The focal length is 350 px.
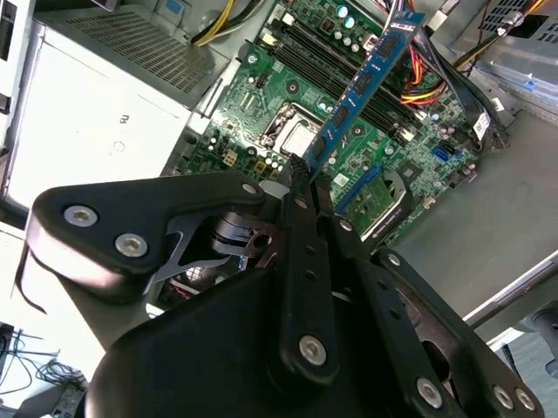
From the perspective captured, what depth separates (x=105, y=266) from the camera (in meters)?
0.066

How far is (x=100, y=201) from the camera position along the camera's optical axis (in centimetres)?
7.9

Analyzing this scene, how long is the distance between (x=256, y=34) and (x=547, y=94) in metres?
0.215

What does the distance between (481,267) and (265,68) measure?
25.1 centimetres

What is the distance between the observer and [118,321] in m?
0.068

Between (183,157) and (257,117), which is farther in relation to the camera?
(183,157)

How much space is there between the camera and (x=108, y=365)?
5.3 centimetres

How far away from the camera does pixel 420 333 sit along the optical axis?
10.1cm

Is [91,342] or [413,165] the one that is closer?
[91,342]

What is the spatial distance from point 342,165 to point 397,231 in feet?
0.346

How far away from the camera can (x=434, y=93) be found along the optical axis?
25.0 cm

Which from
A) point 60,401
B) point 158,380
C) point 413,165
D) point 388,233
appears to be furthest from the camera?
point 60,401

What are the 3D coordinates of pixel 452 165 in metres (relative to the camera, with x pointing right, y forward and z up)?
(0.176, 0.346, 0.043)

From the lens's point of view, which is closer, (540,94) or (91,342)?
(91,342)

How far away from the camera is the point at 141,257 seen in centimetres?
7.1

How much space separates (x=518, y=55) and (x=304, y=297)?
0.776ft

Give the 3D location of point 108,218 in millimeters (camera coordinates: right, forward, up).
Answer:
(-37, 76, -2)

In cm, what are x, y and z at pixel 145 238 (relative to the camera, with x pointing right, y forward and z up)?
(-2.9, 7.6, -0.7)

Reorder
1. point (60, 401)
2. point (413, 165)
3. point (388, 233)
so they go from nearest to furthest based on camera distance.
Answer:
point (413, 165), point (388, 233), point (60, 401)

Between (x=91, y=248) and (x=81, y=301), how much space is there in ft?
0.035

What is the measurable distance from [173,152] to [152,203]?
140mm

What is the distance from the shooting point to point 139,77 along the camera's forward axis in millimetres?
176

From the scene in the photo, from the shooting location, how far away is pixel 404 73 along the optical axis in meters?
0.286
